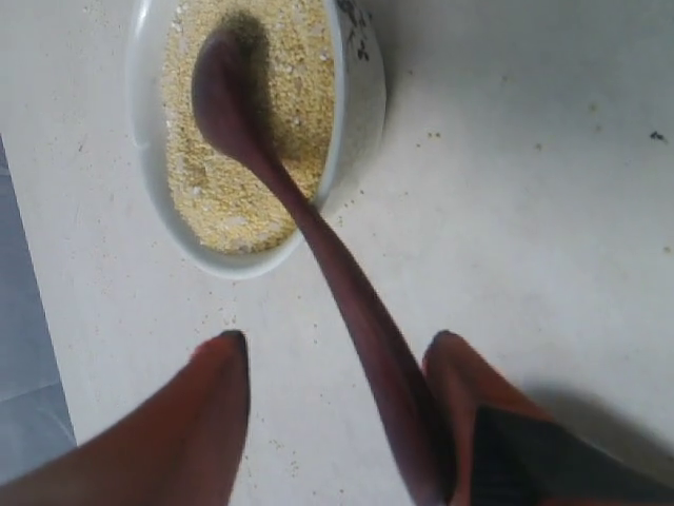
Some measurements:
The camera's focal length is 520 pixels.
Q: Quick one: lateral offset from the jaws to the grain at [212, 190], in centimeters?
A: left: 4.8 centimeters
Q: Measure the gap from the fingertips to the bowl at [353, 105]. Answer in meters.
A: 0.070 meters
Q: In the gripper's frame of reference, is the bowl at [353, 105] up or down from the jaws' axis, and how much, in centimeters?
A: up: 5.4 centimeters
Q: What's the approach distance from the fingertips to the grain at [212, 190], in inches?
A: 3.4 inches
